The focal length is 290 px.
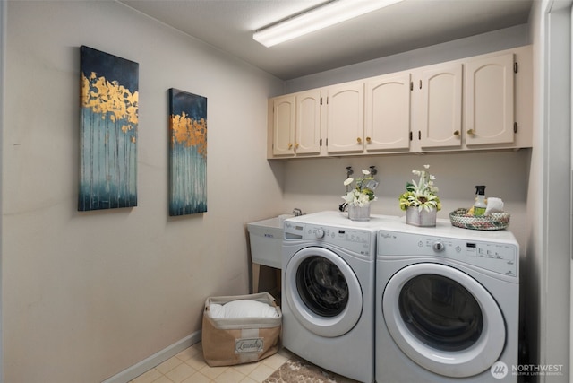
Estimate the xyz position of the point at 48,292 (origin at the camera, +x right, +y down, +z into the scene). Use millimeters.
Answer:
(-1237, 526, 1499)

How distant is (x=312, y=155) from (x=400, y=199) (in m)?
0.93

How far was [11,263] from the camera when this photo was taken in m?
1.38

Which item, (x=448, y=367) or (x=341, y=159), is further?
(x=341, y=159)

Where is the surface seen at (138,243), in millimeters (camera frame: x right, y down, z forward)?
(-964, 338, 1874)

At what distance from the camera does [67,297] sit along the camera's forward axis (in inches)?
61.7

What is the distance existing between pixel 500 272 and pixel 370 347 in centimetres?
84

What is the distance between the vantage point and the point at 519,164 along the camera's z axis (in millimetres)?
2045

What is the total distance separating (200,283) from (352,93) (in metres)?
1.96

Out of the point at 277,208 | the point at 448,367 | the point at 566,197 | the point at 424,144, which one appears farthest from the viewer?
the point at 277,208

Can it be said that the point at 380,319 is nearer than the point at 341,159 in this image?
Yes

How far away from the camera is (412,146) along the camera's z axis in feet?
7.00

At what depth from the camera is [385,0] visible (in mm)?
1588

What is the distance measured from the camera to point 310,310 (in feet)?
6.54

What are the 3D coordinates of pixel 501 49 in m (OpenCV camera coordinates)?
(1.55, -1.02, 2.08)

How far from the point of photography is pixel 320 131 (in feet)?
8.39

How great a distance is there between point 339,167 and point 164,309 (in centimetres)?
192

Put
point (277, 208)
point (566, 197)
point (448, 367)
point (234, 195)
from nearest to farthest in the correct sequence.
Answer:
point (566, 197)
point (448, 367)
point (234, 195)
point (277, 208)

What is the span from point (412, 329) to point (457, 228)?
67cm

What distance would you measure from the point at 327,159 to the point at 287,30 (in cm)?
127

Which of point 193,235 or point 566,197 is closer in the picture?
point 566,197

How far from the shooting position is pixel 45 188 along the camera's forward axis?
58.1 inches

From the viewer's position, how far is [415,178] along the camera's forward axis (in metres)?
2.45
